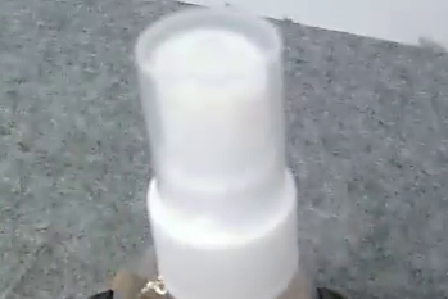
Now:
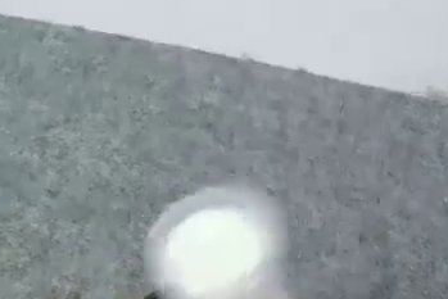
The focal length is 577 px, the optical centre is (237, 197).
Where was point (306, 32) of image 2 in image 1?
out of view
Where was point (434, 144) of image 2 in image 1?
[427, 92]
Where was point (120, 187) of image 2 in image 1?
[96, 140]
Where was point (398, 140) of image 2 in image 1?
[389, 89]
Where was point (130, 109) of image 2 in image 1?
[107, 62]
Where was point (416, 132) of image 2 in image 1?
[408, 81]
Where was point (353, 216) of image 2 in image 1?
[342, 166]
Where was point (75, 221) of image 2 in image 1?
[48, 174]
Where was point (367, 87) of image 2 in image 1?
[357, 37]
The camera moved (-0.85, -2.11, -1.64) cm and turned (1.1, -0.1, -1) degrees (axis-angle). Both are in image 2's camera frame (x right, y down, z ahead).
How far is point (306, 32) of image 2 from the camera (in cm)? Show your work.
Match in image 1: out of view, so can't triangulate
Estimated depth ≈ 40.7 cm
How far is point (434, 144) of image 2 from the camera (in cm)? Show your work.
Match in image 1: (427, 92)
Lens distortion: small
With the camera's turn undone = (427, 92) rotated by (-1.1, 0.1, 1) degrees = (429, 107)
Disparity in y = 107 − 144 = -37 px
Pixels from centre = 107 − 197 = -90 px
Depth = (focal length × move down − pixels from centre × move ahead) ÷ disparity = (577 × (-2.11) − (-90) × (-1.64)) ÷ (-37) = (-1217.47 − 147.6) ÷ (-37) = -1365.07 ÷ (-37) = 36.9 cm
